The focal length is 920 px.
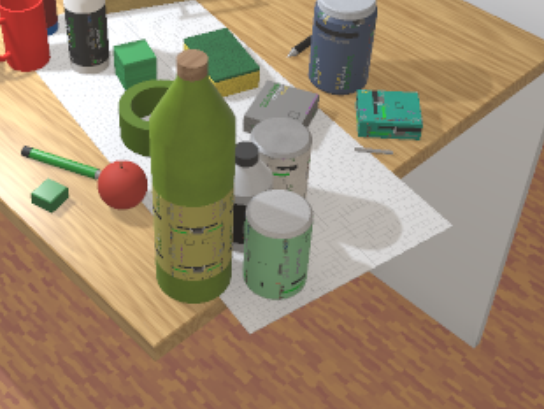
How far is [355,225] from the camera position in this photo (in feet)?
3.778

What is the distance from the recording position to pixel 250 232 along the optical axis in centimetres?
100.5

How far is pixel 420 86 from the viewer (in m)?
1.357

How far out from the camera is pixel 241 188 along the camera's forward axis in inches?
41.03

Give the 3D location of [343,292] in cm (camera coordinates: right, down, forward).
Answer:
(15.5, 19.1, 206.2)

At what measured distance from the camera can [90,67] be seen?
133.0 cm

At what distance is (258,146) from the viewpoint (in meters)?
1.082

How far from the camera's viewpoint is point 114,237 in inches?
43.94

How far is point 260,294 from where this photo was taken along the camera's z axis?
105.6 centimetres

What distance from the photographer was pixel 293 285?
1048mm
